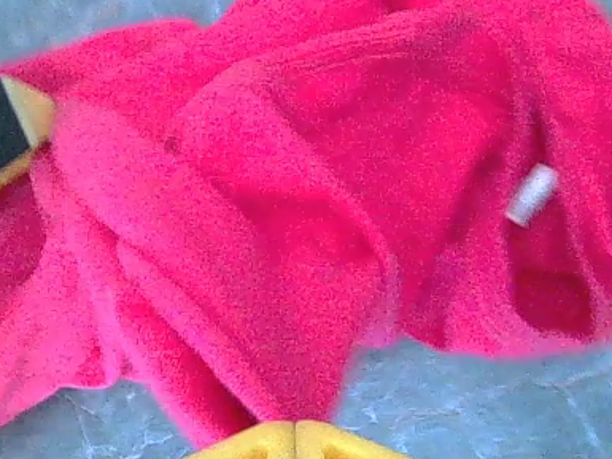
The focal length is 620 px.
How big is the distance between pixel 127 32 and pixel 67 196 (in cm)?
11.6

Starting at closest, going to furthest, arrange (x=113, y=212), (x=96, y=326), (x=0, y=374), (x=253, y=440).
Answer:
(x=253, y=440), (x=113, y=212), (x=96, y=326), (x=0, y=374)

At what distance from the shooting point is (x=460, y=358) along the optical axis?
0.876 ft

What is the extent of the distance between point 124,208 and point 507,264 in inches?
5.66

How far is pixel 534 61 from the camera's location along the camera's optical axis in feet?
0.808

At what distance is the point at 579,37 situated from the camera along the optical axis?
0.802 feet

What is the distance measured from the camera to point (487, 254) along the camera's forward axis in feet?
0.779

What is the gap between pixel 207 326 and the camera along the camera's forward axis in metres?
0.205

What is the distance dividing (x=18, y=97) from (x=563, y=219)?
245 mm

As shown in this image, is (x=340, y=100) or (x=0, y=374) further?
(x=0, y=374)

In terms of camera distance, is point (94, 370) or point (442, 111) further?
point (94, 370)

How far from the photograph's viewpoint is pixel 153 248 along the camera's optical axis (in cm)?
21.7

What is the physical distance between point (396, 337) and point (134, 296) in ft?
0.388

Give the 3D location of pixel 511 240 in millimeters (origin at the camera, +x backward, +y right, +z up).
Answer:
(-243, 80, -4)

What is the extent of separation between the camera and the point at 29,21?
379mm

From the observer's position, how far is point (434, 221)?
24.3cm

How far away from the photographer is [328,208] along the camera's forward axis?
22.8 cm

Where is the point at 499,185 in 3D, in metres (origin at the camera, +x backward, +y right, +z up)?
(-0.243, 0.076, 0.017)

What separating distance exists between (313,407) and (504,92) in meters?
0.144

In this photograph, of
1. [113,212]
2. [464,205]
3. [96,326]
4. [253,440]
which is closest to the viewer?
[253,440]

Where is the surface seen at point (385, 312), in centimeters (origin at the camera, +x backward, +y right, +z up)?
(-23.5, 3.0, -3.1)

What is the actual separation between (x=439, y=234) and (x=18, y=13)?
30.4 cm

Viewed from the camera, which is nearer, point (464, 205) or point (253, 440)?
point (253, 440)
